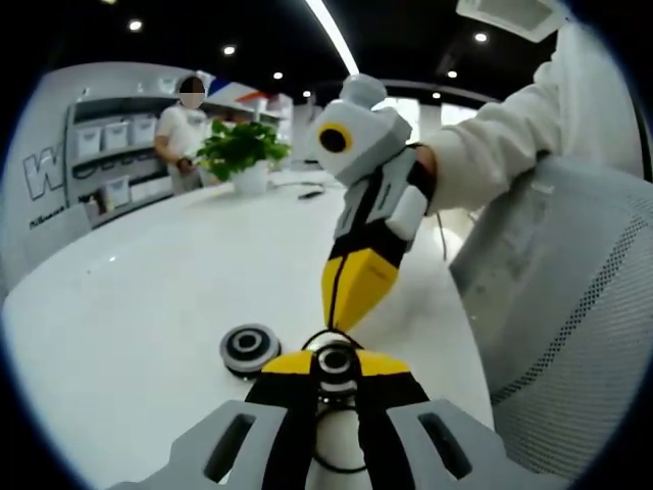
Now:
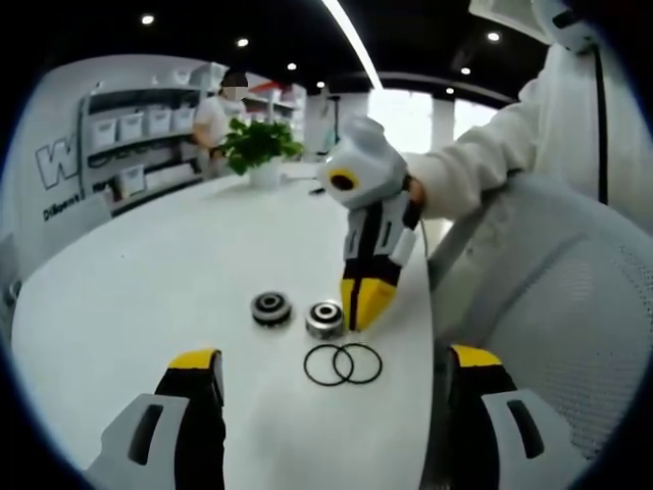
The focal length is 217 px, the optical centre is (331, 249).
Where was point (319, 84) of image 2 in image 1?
[306, 93]
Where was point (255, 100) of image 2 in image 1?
[241, 110]
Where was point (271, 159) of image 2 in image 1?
[257, 164]
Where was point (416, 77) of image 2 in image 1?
[402, 83]
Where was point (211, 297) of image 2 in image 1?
[173, 329]
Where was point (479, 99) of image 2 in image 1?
[465, 103]
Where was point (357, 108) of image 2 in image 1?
hidden
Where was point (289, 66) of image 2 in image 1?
[275, 75]
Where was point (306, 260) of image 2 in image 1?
[299, 276]
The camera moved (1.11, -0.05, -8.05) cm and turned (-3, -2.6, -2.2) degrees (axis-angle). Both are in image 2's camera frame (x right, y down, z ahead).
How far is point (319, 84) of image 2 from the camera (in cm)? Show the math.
In image 1: (306, 93)
Lens distortion: too large to triangulate
Depth by eye ≈ 384.2 cm
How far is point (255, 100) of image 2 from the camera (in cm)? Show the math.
In image 1: (241, 110)
Lens distortion: too large to triangulate
Depth by eye ≈ 259.7 cm
